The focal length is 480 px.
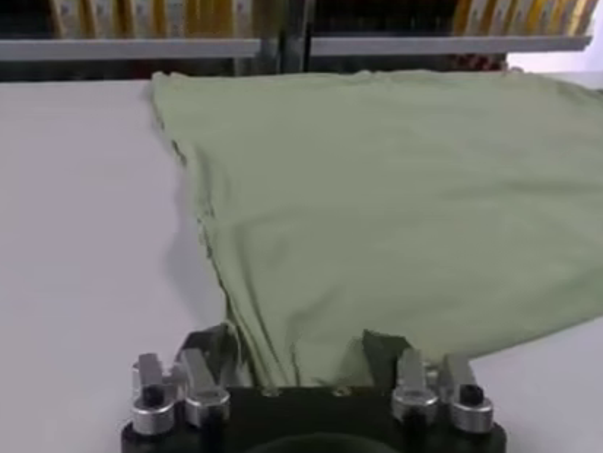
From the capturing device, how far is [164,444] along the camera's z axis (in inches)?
5.76

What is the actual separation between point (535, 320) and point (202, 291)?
0.570 ft

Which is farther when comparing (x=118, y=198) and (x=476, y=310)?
(x=118, y=198)

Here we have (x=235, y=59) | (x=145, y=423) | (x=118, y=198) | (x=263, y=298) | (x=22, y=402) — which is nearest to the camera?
(x=145, y=423)

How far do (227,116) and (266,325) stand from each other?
276mm

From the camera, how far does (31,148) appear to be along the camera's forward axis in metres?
0.377

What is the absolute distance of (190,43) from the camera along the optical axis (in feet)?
3.333

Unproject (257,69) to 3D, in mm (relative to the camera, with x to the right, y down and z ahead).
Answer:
(-104, -366, 1123)

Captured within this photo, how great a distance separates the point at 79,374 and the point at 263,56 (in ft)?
3.247

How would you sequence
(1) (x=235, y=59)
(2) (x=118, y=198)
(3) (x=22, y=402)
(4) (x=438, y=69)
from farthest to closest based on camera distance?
(4) (x=438, y=69) → (1) (x=235, y=59) → (2) (x=118, y=198) → (3) (x=22, y=402)

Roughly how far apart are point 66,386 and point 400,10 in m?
1.208

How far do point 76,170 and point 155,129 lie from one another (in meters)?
0.096

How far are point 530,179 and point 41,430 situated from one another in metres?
0.379

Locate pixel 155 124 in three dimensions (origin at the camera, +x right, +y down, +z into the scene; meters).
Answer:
(-0.137, -0.095, 0.441)

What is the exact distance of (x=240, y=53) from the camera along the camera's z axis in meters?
1.064

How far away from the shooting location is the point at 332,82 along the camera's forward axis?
57.6cm

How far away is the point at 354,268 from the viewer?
0.907 feet

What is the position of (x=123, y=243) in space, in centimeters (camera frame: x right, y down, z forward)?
(-11.0, 1.0, 28.9)

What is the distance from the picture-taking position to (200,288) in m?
0.263

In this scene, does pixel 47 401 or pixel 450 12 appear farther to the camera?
pixel 450 12

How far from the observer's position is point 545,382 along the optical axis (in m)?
0.225

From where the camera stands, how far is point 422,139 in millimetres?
451

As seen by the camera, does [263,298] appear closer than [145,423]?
No
